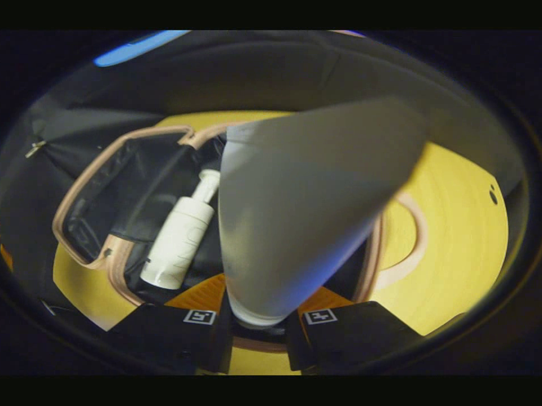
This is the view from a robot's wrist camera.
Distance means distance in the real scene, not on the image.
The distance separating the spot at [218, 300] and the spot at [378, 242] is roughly 0.127 m.
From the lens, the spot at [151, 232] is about 0.151 m away.
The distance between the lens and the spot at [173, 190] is 0.177 m.
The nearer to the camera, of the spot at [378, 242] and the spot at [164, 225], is the spot at [378, 242].
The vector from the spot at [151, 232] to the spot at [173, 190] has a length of 0.062 m.
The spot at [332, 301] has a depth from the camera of 0.083 m.
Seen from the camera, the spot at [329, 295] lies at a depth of 0.091 m.
